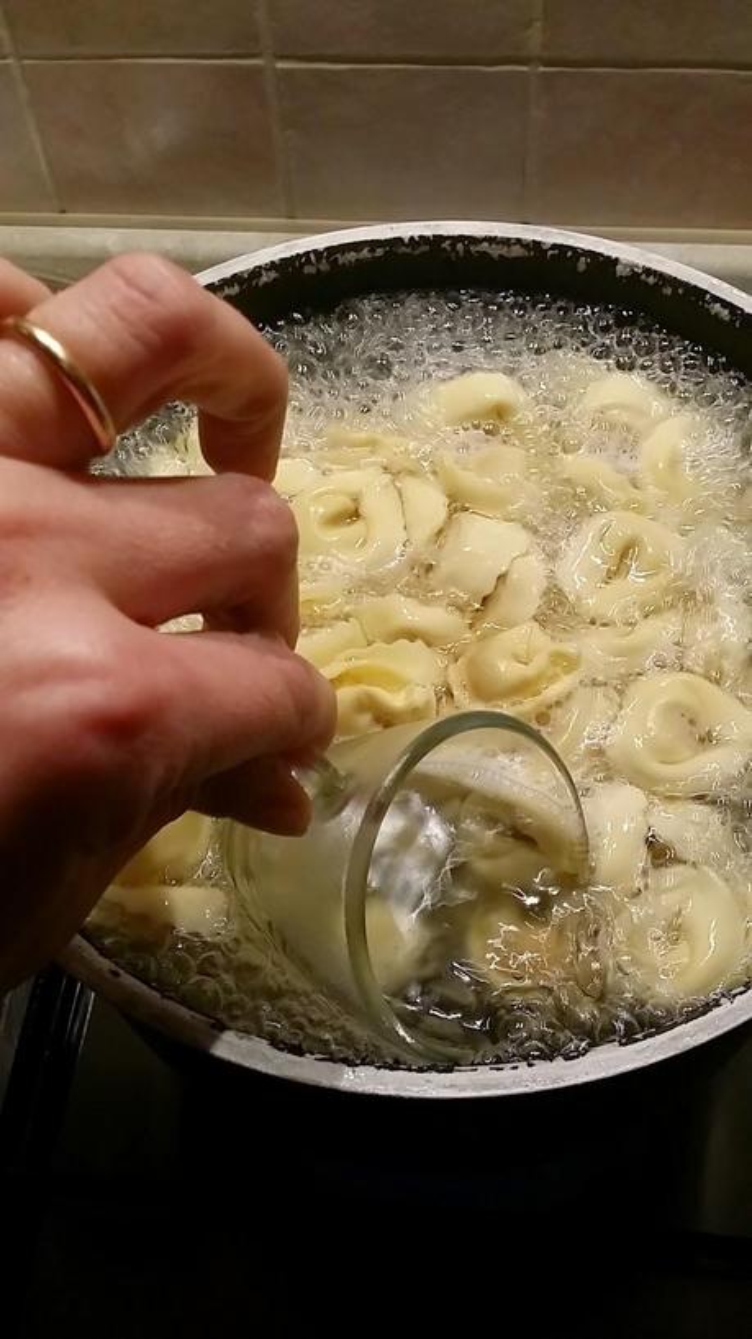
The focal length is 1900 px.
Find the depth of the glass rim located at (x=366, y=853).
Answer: About 0.36 metres.
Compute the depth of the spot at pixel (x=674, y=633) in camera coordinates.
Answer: About 0.46 metres.
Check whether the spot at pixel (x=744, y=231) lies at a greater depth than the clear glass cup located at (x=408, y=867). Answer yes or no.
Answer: Yes.
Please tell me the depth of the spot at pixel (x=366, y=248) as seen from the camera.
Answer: About 0.51 metres.
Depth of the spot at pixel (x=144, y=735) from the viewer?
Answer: About 0.30 metres.
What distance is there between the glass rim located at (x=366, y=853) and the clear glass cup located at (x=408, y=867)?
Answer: About 0.04 metres.
